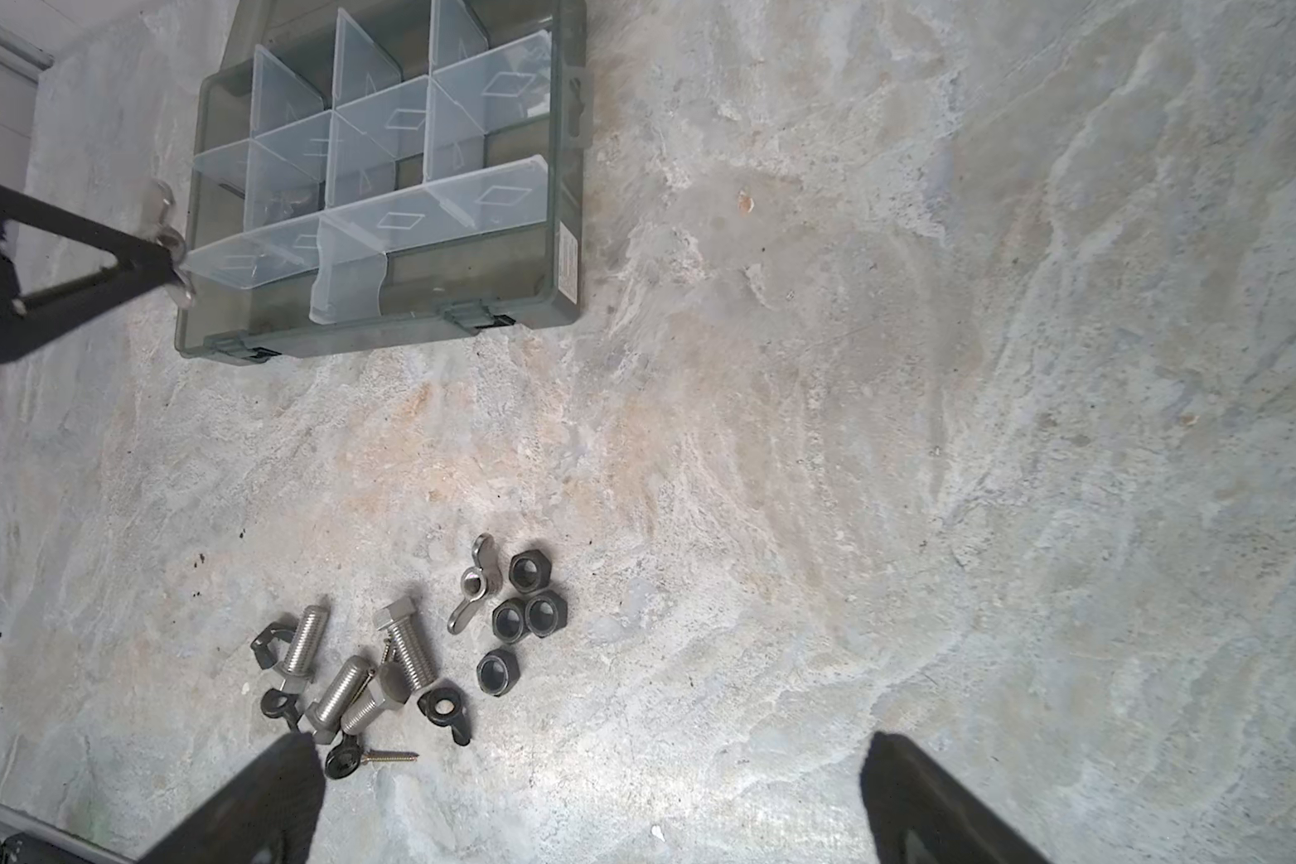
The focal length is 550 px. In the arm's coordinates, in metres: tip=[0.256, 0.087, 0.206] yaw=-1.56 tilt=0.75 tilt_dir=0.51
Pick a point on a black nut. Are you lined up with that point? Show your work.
Black nut: pixel (496, 669)
Going straight down, the gripper lands at: (746, 624)
Gap right in the picture ≈ -0.140 m
Gap up in the picture ≈ -0.029 m
Picture right, in the arm's axes = (cos(yaw), sin(yaw)) = (cos(-1.56), sin(-1.56)) = (0.011, -1.000)
Picture up, in the arm's axes = (-sin(yaw), cos(yaw)) = (1.000, 0.011)
Move = gap right * picture right + gap up * picture up = -0.140 * (0.011, -1.000) + (-0.029) * (1.000, 0.011) = (-0.031, 0.140) m
Goal = tip + move = (0.256, 0.087) + (-0.031, 0.140) = (0.225, 0.227) m
Distance to move = sqrt((-0.031)^2 + 0.140^2) = 0.143 m
Lined up (within 0.02 m)? 0.143 >= 0.02, so no
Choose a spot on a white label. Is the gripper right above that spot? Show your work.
White label: pixel (563, 238)
Going straight down, the gripper lands at: (746, 624)
Gap right in the picture ≈ -0.079 m
Gap up in the picture ≈ 0.185 m
Picture right, in the arm's axes = (cos(yaw), sin(yaw)) = (cos(-1.56), sin(-1.56)) = (0.011, -1.000)
Picture up, in the arm's axes = (-sin(yaw), cos(yaw)) = (1.000, 0.011)
Move = gap right * picture right + gap up * picture up = -0.079 * (0.011, -1.000) + 0.185 * (1.000, 0.011) = (0.184, 0.081) m
Goal = tip + move = (0.256, 0.087) + (0.184, 0.081) = (0.440, 0.168) m
Distance to move = sqrt(0.184^2 + 0.081^2) = 0.201 m
Lined up (within 0.02 m)? 0.201 >= 0.02, so no
